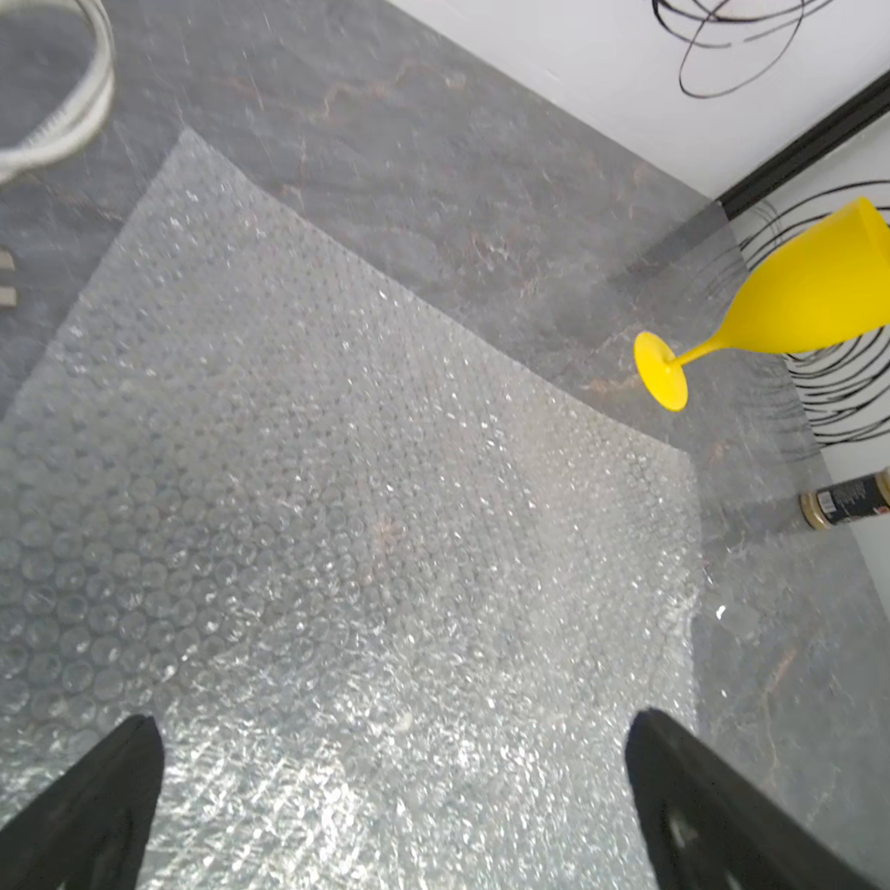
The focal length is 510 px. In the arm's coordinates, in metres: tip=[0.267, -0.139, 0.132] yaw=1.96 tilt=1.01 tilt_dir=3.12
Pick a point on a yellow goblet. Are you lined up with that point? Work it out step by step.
Yellow goblet: pixel (834, 284)
Spot straight below the gripper: (221, 706)
Gap right in the picture ≈ 0.347 m
Gap up in the picture ≈ 0.238 m
Picture right, in the arm's axes = (cos(yaw), sin(yaw)) = (cos(1.96), sin(1.96)) = (-0.379, 0.925)
Picture up, in the arm's axes = (-sin(yaw), cos(yaw)) = (-0.925, -0.379)
Move = gap right · picture right + gap up · picture up = 0.347 · (-0.379, 0.925) + 0.238 · (-0.925, -0.379) = (-0.352, 0.231) m
Target = tip + move = (0.267, -0.139) + (-0.352, 0.231) = (-0.085, 0.092) m
Length of the move = √((-0.352)² + 0.231²) = 0.421 m
Lined up (within 0.02 m)? 0.421 ≥ 0.02, so no
